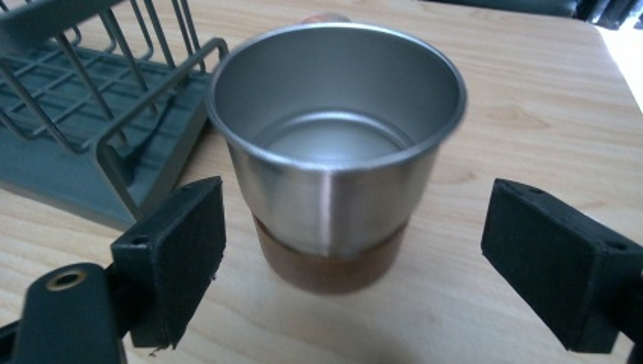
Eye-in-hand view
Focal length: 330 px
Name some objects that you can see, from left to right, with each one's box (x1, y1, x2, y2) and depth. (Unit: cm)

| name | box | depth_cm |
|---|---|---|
| green dish rack | [0, 0, 227, 228] | 17.6 |
| stainless steel cup | [206, 23, 466, 256] | 13.7 |

